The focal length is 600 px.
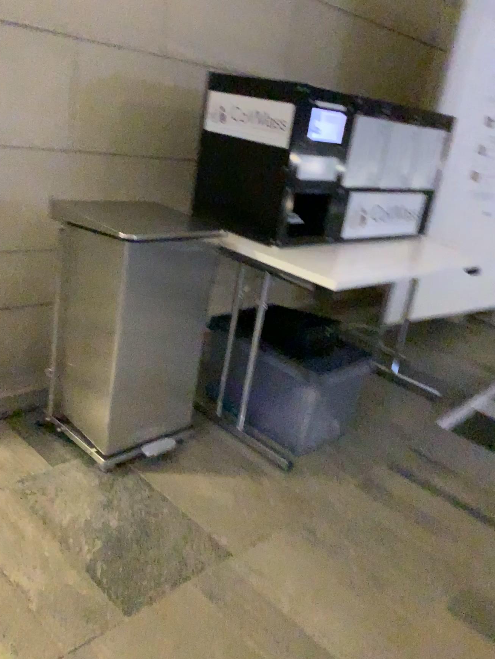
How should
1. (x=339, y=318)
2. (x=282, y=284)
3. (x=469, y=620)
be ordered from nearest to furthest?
(x=469, y=620)
(x=282, y=284)
(x=339, y=318)

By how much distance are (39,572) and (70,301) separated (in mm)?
881

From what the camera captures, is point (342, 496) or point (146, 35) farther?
point (146, 35)

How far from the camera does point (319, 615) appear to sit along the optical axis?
1498 millimetres

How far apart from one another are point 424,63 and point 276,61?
1287mm

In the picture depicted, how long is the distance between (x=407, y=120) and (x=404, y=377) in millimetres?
1348

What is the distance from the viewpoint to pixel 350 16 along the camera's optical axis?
9.73ft

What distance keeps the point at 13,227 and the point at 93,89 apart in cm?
59

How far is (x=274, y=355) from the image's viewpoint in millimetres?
2223

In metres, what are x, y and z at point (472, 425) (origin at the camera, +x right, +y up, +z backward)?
(0.97, -0.42, -2.61)

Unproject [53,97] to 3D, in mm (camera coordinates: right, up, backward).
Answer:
(-686, 819, -2092)

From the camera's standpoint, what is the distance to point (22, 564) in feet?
4.88

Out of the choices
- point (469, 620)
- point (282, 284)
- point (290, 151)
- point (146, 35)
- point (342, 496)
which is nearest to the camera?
point (469, 620)

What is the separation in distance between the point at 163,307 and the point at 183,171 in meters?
1.06

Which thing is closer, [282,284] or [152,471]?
[152,471]

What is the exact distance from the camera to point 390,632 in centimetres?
149

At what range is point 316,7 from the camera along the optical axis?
9.17 ft

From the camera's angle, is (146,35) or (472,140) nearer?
(146,35)

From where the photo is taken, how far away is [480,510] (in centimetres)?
204

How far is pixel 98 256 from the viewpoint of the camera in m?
1.75

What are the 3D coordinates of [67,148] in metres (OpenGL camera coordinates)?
(-0.67, 0.67, -2.20)

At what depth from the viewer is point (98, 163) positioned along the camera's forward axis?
2313mm

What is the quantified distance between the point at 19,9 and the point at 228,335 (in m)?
1.33
